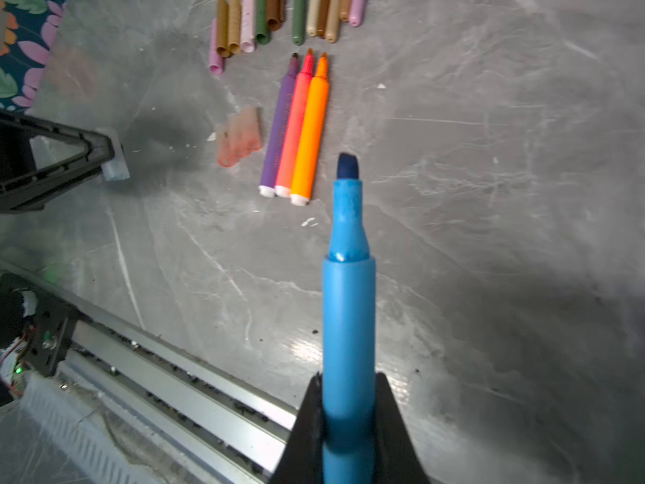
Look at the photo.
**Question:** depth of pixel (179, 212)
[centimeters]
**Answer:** Somewhere near 28.8 centimeters.

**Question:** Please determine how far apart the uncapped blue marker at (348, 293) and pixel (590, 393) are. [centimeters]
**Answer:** I get 15.1 centimeters.

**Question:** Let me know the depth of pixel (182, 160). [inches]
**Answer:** 11.8 inches, roughly.

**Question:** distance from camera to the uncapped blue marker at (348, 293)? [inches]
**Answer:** Somewhere near 2.6 inches.

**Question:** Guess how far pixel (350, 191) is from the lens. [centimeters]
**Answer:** It's about 6.8 centimeters away.

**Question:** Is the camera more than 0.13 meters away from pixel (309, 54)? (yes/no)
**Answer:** yes

